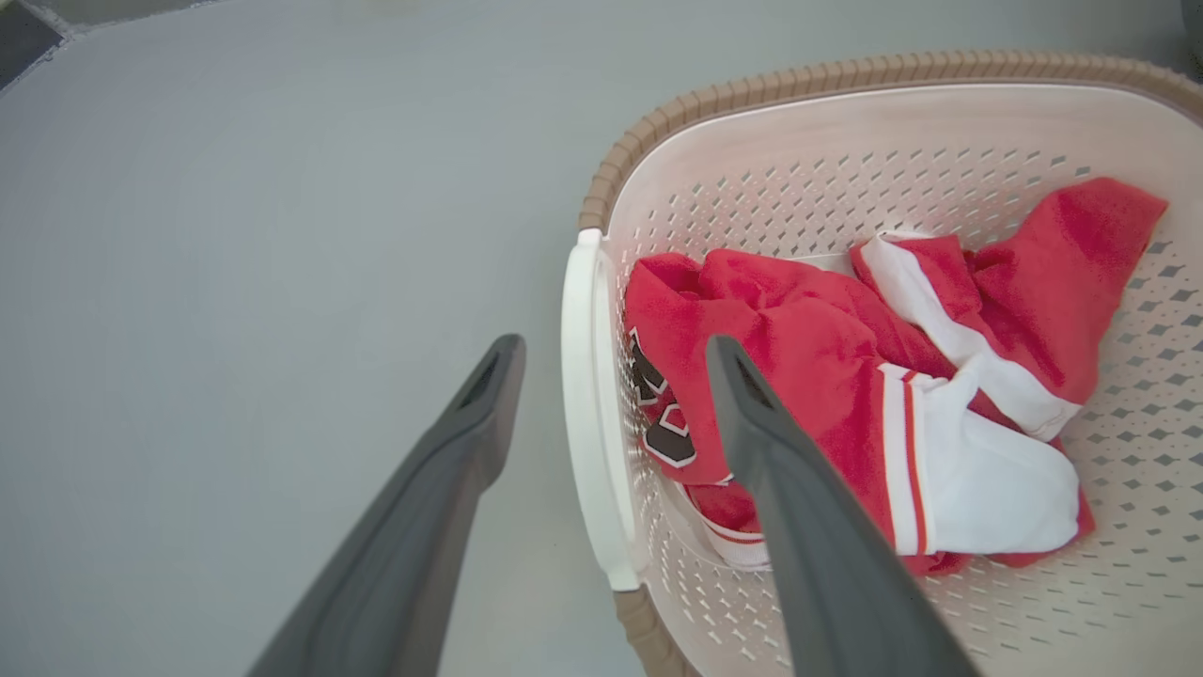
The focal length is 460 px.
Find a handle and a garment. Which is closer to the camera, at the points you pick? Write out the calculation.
Handle: pixel (365, 626), depth: about 5.2 cm
Garment: pixel (875, 377), depth: about 20.6 cm
Compare the depths: 5.2 < 20.6
Answer: handle
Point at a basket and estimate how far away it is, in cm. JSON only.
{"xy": [804, 158], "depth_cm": 20.4}
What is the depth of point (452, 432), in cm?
7.6
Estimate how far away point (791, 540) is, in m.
0.063
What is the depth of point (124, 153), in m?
0.346
